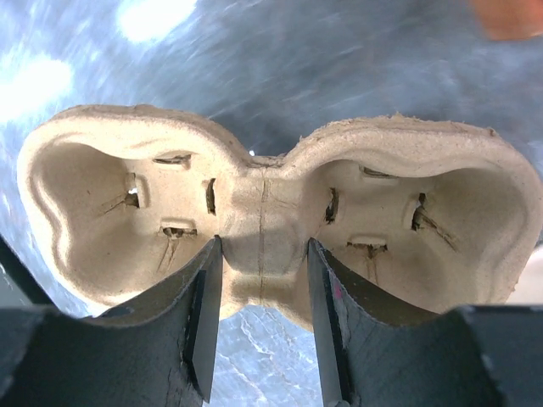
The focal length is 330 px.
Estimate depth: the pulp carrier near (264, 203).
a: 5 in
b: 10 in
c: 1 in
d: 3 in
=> a: 5 in
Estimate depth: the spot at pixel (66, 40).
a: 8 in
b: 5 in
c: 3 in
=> a: 8 in
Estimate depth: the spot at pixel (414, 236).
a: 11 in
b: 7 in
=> b: 7 in
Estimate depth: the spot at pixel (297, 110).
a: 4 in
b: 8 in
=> b: 8 in
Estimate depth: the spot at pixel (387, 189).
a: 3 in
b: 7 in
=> b: 7 in
